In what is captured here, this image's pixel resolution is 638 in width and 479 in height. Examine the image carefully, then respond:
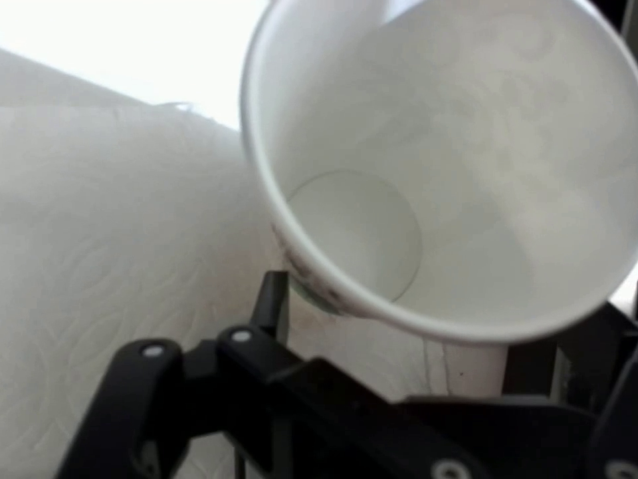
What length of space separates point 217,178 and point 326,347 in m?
0.08

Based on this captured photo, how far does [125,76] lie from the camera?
8.18 inches

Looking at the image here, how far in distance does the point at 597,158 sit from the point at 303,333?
0.12 meters

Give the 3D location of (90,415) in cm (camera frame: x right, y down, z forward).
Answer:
(-4.2, 3.2, 9.0)

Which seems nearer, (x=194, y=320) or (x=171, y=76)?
(x=194, y=320)

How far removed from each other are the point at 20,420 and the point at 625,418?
18.2cm

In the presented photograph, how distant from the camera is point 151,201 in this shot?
19.7cm

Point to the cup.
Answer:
(463, 166)

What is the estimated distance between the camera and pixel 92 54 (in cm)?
20.8

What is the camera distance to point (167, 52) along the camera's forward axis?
21.4cm

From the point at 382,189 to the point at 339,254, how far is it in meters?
0.03

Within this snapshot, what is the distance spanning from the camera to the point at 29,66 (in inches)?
7.97

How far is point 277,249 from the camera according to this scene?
7.92 inches

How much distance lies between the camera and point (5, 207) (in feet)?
0.61

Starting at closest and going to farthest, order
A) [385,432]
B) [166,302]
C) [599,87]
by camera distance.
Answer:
1. [385,432]
2. [599,87]
3. [166,302]

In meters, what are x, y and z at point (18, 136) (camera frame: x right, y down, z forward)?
(-0.119, -0.040, 0.195)

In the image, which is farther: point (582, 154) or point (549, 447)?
point (582, 154)

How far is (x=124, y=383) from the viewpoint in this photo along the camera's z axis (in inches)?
3.87
